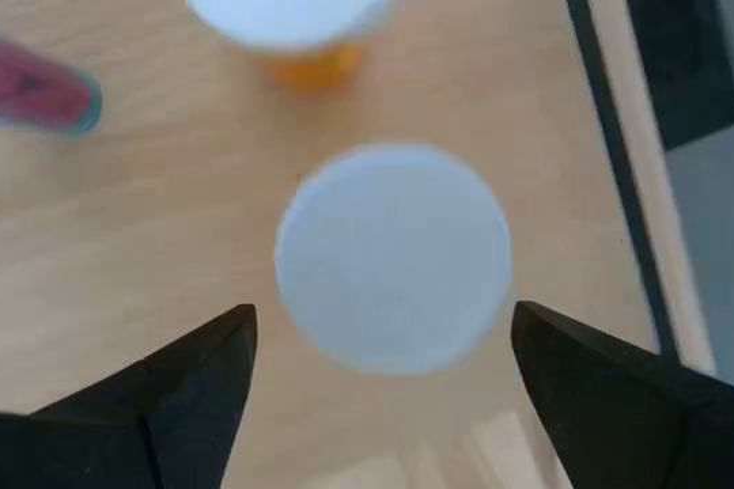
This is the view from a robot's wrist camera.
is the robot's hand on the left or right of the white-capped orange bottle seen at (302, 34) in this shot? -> right
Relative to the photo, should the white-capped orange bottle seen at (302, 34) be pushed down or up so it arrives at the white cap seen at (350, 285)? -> down
